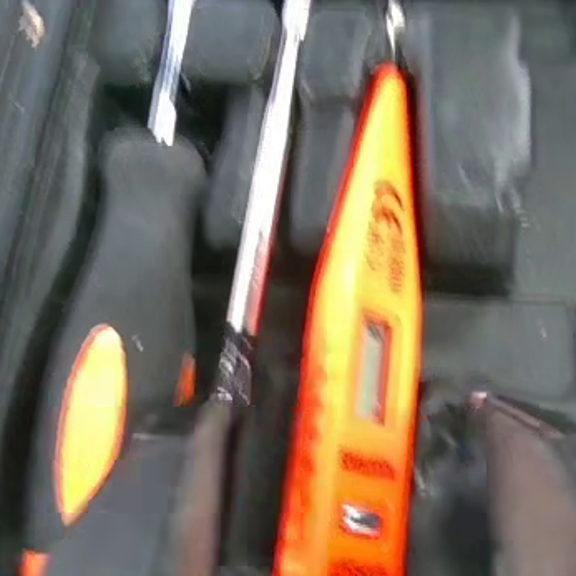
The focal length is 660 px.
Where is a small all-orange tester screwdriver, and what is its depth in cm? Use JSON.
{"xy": [354, 399], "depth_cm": 10.1}
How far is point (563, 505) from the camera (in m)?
0.078
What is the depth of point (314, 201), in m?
0.120
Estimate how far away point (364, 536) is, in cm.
9.7
